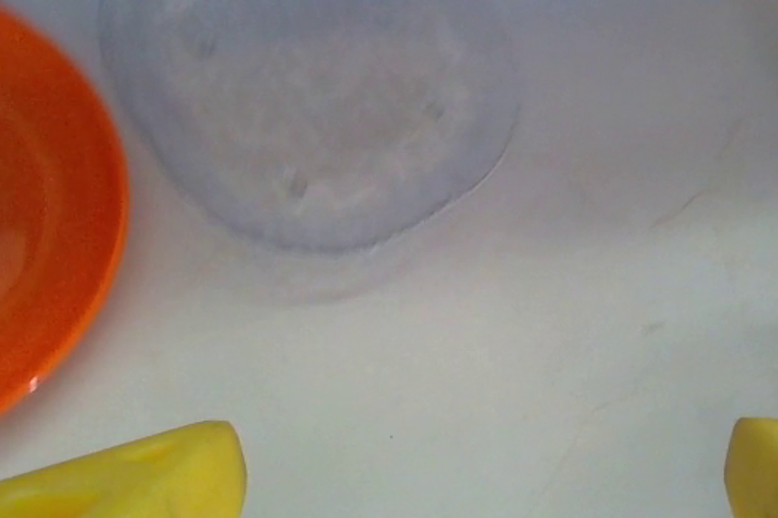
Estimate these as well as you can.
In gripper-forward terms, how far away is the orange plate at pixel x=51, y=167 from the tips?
4.5 inches.
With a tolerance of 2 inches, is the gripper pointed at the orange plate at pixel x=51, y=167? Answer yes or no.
No.
